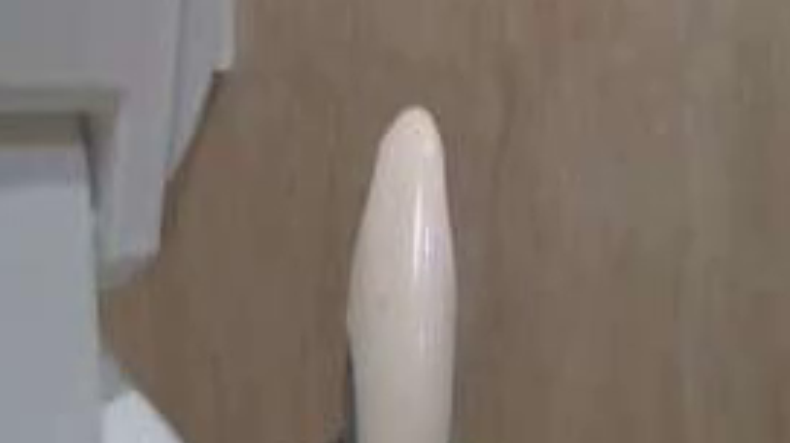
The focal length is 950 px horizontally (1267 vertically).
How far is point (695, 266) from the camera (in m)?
0.43
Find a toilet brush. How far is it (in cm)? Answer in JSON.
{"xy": [397, 324], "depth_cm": 17.8}
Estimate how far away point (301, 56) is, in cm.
54.1
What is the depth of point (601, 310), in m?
0.45
